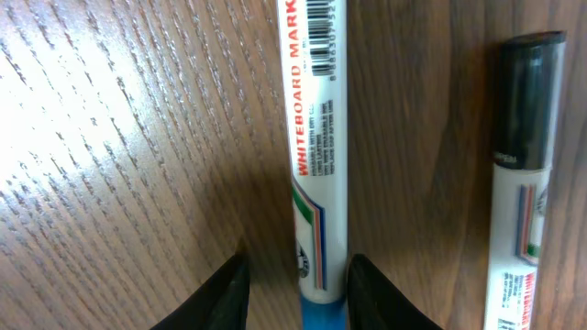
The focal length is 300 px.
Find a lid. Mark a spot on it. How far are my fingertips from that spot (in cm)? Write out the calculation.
Where the fingertips would meet: at (292, 271), depth ≈ 9.5 cm
Lid: at (530, 60), depth ≈ 8.0 cm
Ahead = object depth − fingertip depth = 8.0 − 9.5 = -1.5 cm
Right of the fingertips ≈ 6.5 cm
Down from the fingertips ≈ -6.3 cm
Straight-line distance = √(ahead² + right² + down²) = √((-1.5)² + 6.5² + (-6.3)²) = 9.2 cm
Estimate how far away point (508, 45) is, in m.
0.085
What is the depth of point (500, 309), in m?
0.121
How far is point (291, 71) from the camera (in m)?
0.071
